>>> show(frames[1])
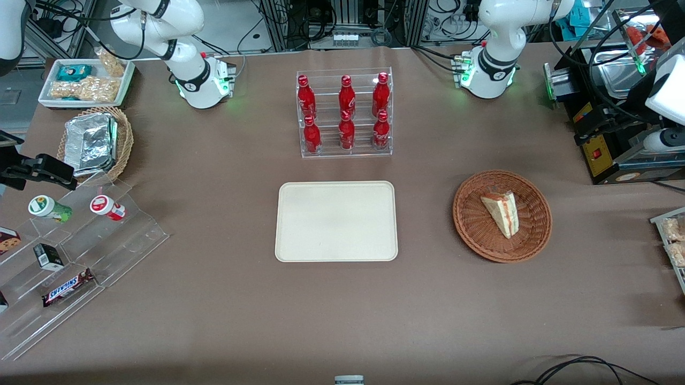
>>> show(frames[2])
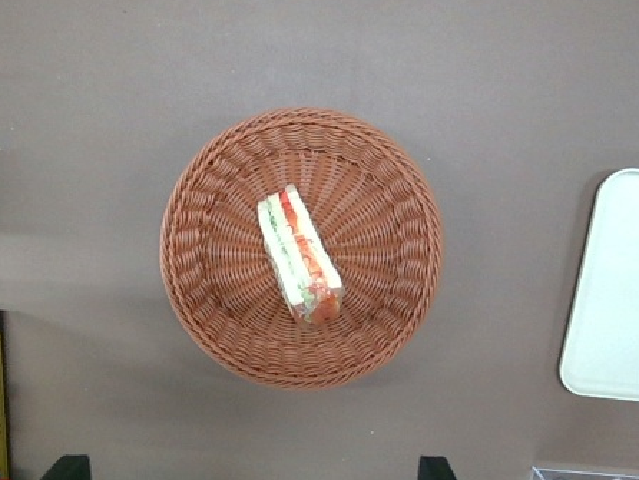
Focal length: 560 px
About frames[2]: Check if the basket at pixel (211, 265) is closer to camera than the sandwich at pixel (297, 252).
no
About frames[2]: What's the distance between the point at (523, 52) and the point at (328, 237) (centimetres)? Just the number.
28.4
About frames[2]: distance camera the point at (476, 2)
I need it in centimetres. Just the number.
60.6
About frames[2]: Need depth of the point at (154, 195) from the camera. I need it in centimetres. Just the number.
62.0
